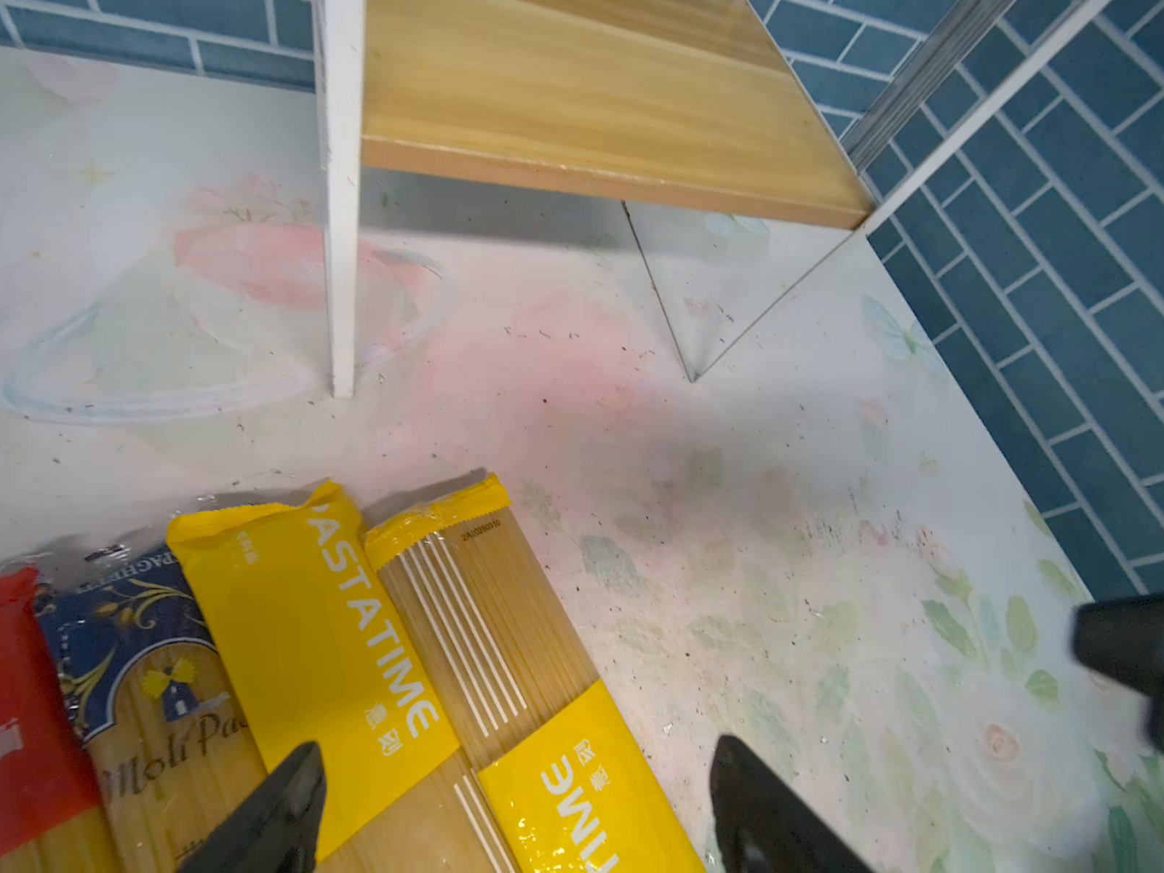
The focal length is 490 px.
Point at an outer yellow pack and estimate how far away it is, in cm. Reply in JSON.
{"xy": [327, 674], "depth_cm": 23.2}
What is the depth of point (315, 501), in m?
0.275
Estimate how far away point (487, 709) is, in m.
0.246
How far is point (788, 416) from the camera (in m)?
0.434
